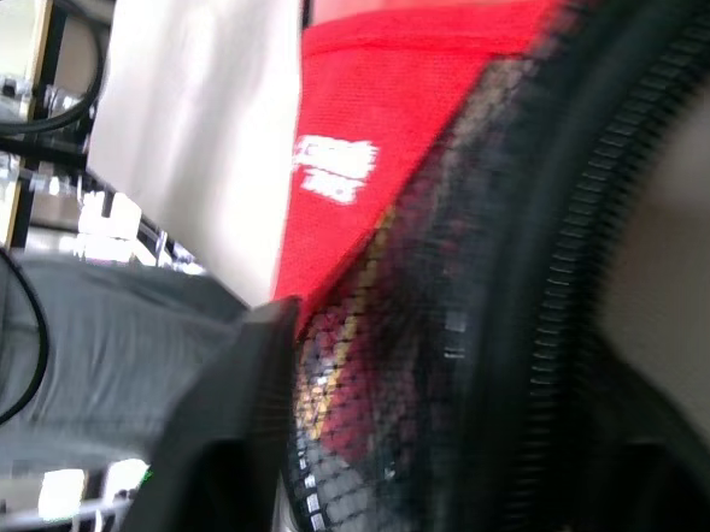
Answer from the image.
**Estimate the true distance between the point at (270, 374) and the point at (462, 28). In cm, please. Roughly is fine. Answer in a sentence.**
Going straight from the point at (270, 374) to the point at (462, 28) covers 8 cm.

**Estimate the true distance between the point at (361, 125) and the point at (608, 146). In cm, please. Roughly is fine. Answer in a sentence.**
Going straight from the point at (361, 125) to the point at (608, 146) covers 7 cm.

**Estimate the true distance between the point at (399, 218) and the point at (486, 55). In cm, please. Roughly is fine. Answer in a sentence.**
Going straight from the point at (399, 218) to the point at (486, 55) covers 4 cm.

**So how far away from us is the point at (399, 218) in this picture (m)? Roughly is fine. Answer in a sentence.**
Relative to the camera, the point at (399, 218) sits at a depth of 0.11 m.

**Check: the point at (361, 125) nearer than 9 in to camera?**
yep

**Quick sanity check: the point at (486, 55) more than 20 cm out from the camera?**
nope

